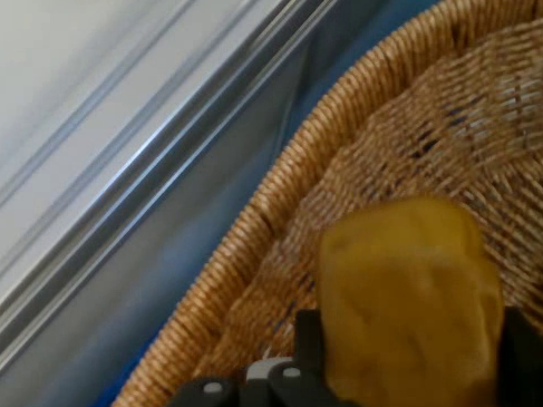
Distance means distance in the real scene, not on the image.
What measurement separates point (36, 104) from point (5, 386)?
0.512ft

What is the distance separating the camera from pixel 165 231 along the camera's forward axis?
16.46 inches

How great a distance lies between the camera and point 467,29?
0.805 ft

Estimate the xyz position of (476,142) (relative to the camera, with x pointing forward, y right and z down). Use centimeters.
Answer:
(27.2, 8.3, -2.5)

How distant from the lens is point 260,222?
237 mm

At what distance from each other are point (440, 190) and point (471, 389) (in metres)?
0.132

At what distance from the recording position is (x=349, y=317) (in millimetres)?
164

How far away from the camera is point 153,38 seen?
388 millimetres

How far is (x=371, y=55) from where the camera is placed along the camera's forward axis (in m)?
0.245

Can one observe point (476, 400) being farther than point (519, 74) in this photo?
No

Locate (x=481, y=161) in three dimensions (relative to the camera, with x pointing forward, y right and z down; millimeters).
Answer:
(275, 85, -17)

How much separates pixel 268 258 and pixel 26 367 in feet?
0.666

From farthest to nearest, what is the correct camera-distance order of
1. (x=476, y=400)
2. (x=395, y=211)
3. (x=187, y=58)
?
(x=187, y=58)
(x=395, y=211)
(x=476, y=400)

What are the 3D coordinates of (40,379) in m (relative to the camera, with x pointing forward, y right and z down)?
(0.397, -0.135, 0.104)

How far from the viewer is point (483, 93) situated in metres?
0.264

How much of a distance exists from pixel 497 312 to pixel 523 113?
0.437ft

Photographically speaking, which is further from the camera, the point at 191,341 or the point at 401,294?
the point at 191,341

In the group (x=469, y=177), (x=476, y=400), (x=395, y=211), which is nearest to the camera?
(x=476, y=400)

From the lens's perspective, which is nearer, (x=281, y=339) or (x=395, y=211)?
(x=395, y=211)

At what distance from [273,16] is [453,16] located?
15.7 centimetres

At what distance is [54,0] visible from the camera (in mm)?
359

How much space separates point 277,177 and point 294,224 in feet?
0.068

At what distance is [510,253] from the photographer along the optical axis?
276mm
